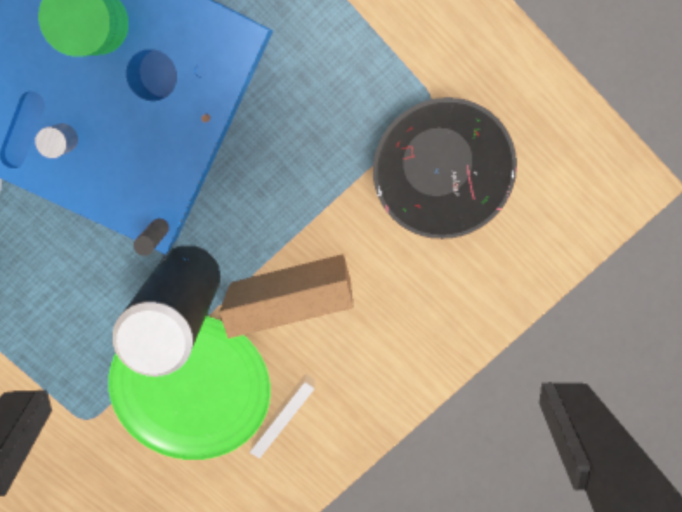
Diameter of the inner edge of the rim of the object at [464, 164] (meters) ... 0.103
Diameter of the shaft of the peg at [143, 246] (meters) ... 0.014
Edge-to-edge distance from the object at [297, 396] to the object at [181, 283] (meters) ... 0.109
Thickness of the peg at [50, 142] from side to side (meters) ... 0.022
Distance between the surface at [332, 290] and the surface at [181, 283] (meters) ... 0.112
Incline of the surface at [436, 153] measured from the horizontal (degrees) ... 0
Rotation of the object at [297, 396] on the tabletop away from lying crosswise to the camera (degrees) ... 54
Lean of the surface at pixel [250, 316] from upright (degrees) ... 90
